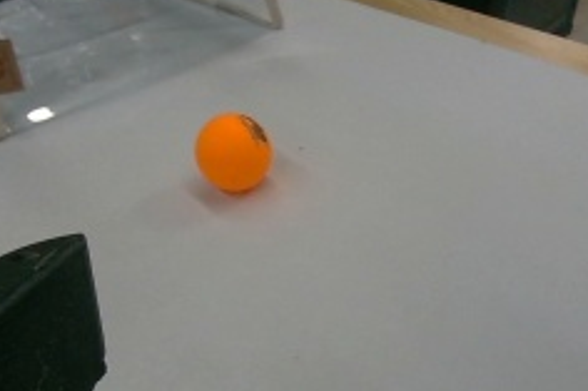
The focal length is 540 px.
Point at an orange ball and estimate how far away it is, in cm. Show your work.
Pixel: (235, 148)
Edge pixels: (200, 130), (265, 173)
Apparent span = √((265 − 200)² + (173 − 130)²) = 78 px
True span ≈ 4.0 cm
Depth = focal length × true span / apparent span = 540 × 4.0 / 78 = 27.7 cm
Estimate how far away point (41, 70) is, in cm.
41.5
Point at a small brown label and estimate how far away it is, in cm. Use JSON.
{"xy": [1, 58], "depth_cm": 32.6}
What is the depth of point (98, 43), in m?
0.453
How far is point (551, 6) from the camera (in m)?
1.798
